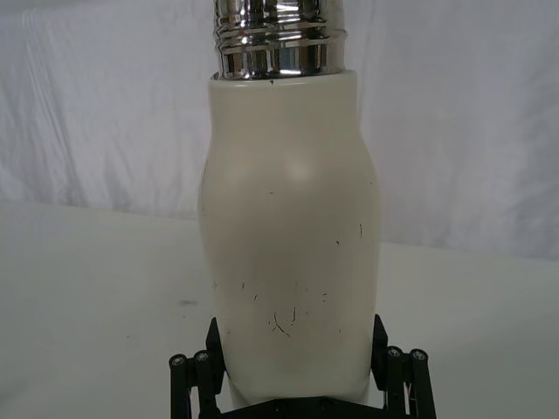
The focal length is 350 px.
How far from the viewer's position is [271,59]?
0.317 ft

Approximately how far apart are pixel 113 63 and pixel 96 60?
0.033 metres

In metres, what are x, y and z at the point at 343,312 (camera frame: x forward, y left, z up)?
(0.123, -0.022, -0.035)

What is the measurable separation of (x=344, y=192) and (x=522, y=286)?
310 mm

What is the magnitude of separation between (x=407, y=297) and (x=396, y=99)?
0.229 meters

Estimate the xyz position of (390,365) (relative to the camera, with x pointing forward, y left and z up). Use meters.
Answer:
(0.143, -0.045, -0.063)

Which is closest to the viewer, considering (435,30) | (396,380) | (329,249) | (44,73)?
(329,249)

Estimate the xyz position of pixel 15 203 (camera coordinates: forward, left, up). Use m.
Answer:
(0.621, 0.487, 0.020)

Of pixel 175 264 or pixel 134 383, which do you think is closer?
pixel 134 383

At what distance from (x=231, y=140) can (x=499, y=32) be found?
37.5 centimetres

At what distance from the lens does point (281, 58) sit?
0.096m

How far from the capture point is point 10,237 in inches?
19.45

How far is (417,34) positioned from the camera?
1.213ft

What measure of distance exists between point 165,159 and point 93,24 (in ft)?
0.711

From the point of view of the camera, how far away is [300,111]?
0.098 meters

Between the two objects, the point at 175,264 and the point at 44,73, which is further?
the point at 44,73

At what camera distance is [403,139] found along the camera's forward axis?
419 mm

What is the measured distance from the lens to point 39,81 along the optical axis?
575 millimetres

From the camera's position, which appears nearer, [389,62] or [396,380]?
[396,380]

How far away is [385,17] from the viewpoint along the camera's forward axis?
372mm

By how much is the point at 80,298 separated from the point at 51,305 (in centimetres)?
2.8

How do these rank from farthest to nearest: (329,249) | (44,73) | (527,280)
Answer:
(44,73) > (527,280) > (329,249)

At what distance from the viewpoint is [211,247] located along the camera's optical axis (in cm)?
11.8
